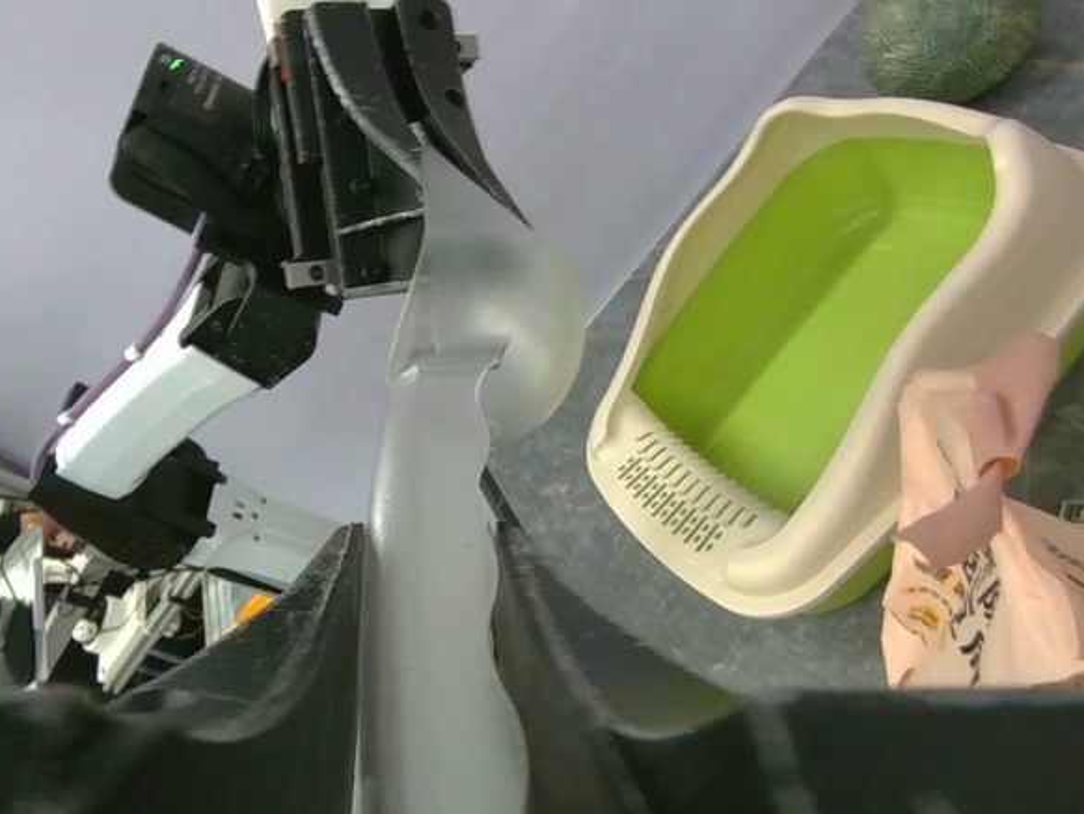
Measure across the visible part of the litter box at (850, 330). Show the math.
Physical size ≈ 33.7 cm
Edges: (672, 571), (1007, 119)
Size in the image = √((1007 - 672)² + (571 - 119)²) = 563 px
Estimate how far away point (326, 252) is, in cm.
30.5
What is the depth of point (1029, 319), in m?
0.450
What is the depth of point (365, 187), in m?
0.284
